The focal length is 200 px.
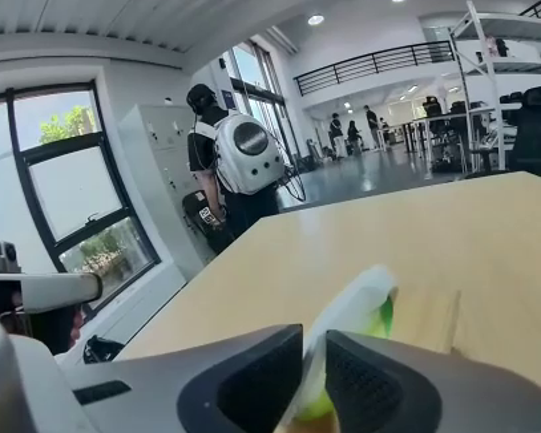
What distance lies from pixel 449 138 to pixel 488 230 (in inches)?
168.58

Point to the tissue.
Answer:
[354, 306]

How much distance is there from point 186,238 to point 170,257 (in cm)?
44.1

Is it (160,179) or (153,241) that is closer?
(160,179)

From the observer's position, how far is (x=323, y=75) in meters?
4.75

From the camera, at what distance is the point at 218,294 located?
40.6 cm

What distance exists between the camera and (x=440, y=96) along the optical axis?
3.86 meters

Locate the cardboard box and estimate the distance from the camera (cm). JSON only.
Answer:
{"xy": [428, 318], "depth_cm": 17.0}

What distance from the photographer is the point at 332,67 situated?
4.62 m

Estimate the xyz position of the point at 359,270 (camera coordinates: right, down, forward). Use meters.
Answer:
(0.146, 0.090, 0.305)

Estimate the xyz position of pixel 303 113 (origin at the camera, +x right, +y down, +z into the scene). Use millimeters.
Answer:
(816, -2850, 5225)

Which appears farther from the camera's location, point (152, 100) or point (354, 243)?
point (152, 100)

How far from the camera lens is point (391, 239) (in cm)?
34.3

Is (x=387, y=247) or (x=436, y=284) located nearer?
(x=436, y=284)

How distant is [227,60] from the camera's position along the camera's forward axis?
3624 mm

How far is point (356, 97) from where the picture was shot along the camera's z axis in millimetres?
4556

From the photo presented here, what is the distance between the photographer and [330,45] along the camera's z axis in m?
4.48

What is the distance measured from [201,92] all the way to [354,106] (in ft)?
15.70

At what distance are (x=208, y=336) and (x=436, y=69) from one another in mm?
6986
